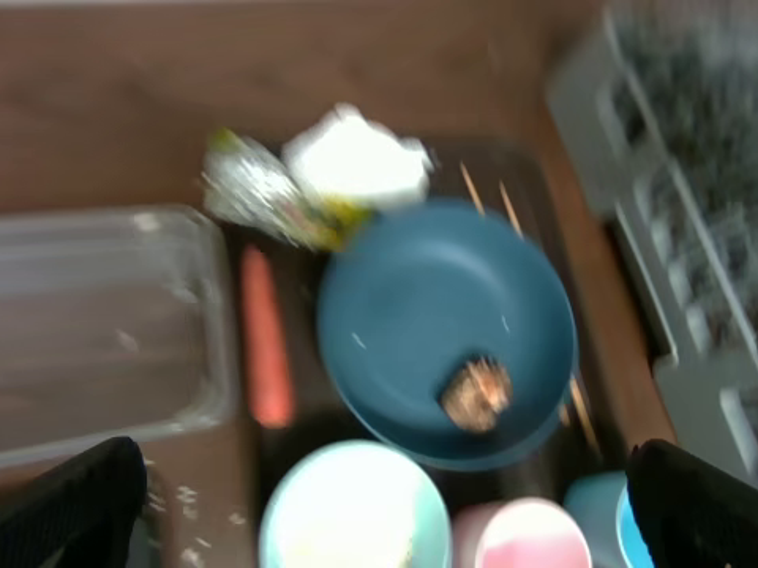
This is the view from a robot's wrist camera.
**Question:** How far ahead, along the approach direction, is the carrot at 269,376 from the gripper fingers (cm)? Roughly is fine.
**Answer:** 22 cm

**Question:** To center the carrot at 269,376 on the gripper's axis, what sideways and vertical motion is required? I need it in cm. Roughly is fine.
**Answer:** 8 cm left, then 14 cm down

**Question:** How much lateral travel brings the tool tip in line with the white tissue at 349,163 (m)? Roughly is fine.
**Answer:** 0.03 m left

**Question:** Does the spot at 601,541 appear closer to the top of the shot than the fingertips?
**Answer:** no

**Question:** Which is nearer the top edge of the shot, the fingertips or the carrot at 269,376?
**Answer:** the carrot at 269,376

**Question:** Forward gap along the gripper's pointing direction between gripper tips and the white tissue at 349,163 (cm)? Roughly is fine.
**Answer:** 36 cm

